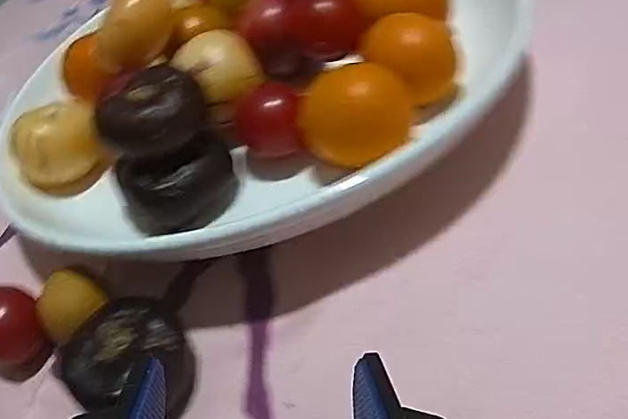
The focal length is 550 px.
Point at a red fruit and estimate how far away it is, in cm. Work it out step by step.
Location: (329, 23)
Endpoints: (297, 24), (366, 24)
Size in the image = 366 - 297 = 69 px
Physical size: about 2.7 cm
Depth = focal length * physical size / size in the image = 550 * 2.7 / 69 = 21.5 cm
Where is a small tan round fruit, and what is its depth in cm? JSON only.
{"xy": [69, 299], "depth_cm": 17.6}
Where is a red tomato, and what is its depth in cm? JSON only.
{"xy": [4, 312], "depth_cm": 17.7}
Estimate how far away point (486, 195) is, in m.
0.17
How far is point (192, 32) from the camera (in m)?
0.25
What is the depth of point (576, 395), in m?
0.12
